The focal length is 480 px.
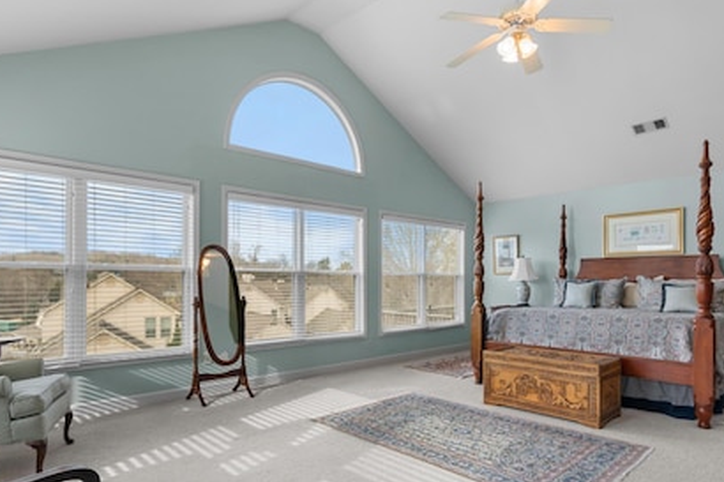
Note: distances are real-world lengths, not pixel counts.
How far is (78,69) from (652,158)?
6066 mm

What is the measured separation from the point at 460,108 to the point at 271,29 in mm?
2460

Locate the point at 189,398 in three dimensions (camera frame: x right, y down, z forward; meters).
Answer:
(-1.64, 1.52, 4.44)

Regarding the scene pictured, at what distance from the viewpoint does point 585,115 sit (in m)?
5.63

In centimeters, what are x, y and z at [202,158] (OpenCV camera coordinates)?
(-158, -79, 482)

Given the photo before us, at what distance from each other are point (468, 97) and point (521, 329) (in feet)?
9.60

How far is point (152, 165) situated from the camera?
4.50m

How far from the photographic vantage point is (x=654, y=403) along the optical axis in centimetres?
399

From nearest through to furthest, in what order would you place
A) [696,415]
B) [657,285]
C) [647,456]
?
[647,456] < [696,415] < [657,285]

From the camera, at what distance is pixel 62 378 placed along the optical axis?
127 inches

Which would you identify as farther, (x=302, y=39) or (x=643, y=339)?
(x=302, y=39)

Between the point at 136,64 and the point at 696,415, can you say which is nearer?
the point at 696,415

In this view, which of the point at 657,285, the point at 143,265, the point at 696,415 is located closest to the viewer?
the point at 696,415

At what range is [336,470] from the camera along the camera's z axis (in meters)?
2.78

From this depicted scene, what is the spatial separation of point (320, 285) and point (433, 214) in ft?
7.56

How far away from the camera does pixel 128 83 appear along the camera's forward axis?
438 centimetres

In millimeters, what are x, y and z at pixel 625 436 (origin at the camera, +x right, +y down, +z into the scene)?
(1939, 1446, 3334)

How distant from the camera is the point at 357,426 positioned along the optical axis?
141 inches

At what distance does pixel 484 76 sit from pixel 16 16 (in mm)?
4408

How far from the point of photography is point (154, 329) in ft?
14.6

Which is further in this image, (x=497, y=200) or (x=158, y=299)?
(x=497, y=200)

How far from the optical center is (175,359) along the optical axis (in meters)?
4.53

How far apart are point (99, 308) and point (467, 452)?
3.32 meters
